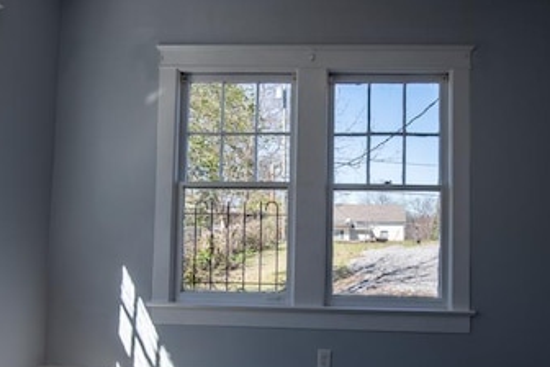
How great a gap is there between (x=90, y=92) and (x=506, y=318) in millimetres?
3048

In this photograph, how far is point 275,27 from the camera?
300cm

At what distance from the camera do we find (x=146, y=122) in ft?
10.0

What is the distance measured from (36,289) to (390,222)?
230cm

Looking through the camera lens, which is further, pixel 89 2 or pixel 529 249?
pixel 89 2

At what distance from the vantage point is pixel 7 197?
2.71 meters

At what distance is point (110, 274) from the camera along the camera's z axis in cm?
298

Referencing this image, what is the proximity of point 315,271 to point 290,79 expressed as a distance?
1.27m

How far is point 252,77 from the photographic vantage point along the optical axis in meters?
3.05

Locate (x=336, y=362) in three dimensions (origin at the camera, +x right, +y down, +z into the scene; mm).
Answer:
(395, 1138, 2743)

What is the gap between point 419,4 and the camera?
2897 millimetres

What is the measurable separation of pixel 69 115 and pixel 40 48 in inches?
16.9

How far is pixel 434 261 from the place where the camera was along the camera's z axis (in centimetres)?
283

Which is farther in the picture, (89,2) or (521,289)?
(89,2)

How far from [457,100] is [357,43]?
29.0 inches

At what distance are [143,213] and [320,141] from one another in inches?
48.9

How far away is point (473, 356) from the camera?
264cm

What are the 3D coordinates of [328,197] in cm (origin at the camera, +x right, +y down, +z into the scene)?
(36, 10, 291)

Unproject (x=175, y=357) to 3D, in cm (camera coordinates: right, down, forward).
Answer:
(-62, 112, 286)

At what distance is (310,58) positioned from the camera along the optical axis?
2933 millimetres
